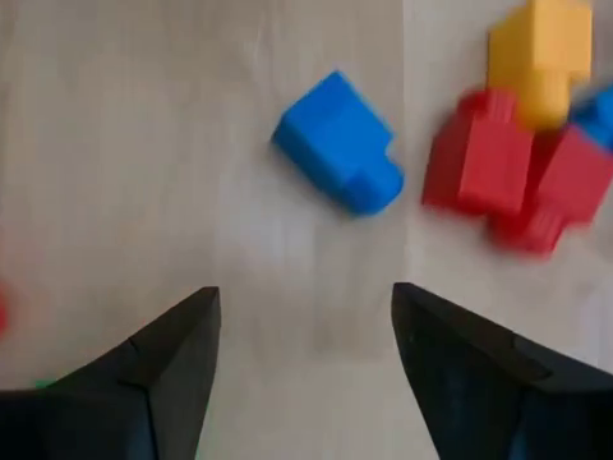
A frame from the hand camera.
To place a cup beside the yellow block at (x=539, y=58) on the side away from the small blue block at (x=332, y=136), should it go right or left of the yellow block at (x=539, y=58) in the image?
Answer:
right
Which direction, left or right, would a camera pan that heads toward the red block at (x=480, y=151)?
Answer:
right
Sweeping across the image from its left edge, which of the yellow block at (x=539, y=58) or the small blue block at (x=332, y=136) would the gripper draw level with first?
Answer:
the small blue block
